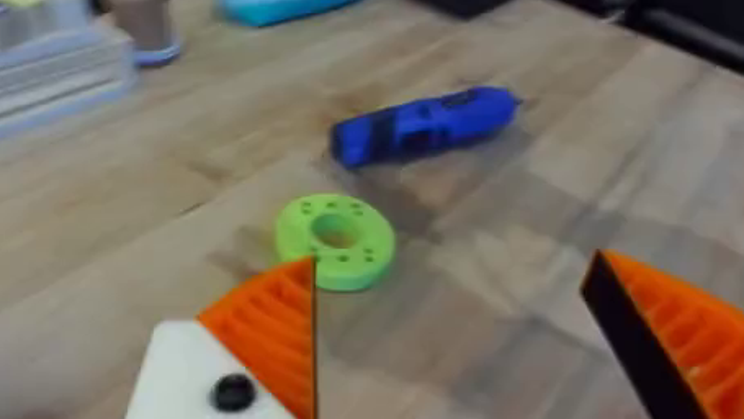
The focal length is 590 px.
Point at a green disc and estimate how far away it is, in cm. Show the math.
Pixel: (331, 226)
Edge pixels: (288, 205), (383, 274)
Span in pixels = sqrt((383 - 288)^2 + (274 - 205)^2) = 117 px
Actual span ≈ 8.9 cm
Depth = focal length * actual span / span in pixels = 590 * 8.9 / 117 = 44.9 cm
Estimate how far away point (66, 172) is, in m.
0.471
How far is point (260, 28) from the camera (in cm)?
70.0
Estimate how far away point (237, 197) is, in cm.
47.7
